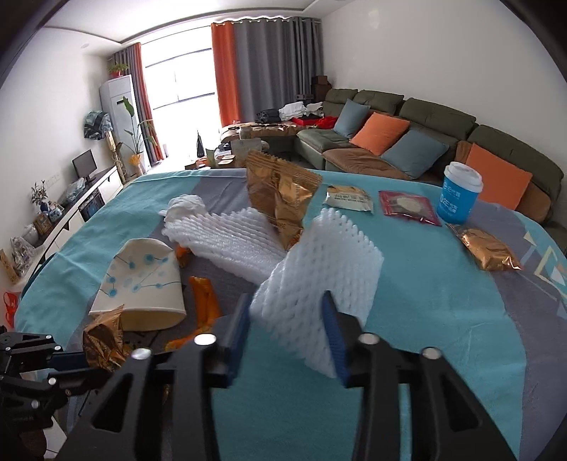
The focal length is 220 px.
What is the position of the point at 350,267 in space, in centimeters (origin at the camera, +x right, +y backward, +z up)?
(4.1, -13.7, -1.4)

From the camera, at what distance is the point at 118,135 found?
6.524 ft

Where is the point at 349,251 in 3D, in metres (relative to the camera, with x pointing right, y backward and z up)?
(0.042, -0.142, -0.003)

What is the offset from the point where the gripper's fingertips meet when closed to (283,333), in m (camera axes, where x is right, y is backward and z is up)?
(-0.002, 0.020, -0.010)

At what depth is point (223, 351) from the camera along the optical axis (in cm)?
7.2

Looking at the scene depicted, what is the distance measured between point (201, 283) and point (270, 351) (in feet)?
0.219

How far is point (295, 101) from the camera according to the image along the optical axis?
2.833m

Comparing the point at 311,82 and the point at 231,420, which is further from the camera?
the point at 311,82

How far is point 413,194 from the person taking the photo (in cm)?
25.2

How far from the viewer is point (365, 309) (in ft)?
0.425

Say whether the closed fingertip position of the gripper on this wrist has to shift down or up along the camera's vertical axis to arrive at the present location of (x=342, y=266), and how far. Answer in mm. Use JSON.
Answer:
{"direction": "up", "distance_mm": 24}

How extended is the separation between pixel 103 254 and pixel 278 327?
0.773 ft

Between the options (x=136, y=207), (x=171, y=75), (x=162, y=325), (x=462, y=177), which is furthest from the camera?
(x=171, y=75)

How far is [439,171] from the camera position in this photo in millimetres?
1034

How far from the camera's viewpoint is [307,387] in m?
0.113

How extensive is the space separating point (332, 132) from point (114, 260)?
6.892 ft

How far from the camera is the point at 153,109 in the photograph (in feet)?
8.162

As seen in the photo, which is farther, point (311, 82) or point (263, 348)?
point (311, 82)

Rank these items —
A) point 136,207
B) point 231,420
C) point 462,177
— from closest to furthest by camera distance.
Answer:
point 231,420 < point 462,177 < point 136,207

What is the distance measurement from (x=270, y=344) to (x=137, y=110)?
3.522 meters

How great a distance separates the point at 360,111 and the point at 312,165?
2.221 feet

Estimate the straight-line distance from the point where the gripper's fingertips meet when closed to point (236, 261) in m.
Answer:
0.052

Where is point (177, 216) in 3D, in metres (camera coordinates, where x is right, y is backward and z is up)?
(-0.108, -0.197, 0.030)

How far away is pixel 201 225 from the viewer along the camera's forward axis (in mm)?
186

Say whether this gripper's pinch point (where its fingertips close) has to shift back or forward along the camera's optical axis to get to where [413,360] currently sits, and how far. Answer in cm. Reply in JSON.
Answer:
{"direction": "back", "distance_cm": 6.3}

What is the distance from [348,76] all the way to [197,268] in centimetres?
292.8

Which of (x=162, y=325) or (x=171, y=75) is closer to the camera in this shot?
(x=162, y=325)
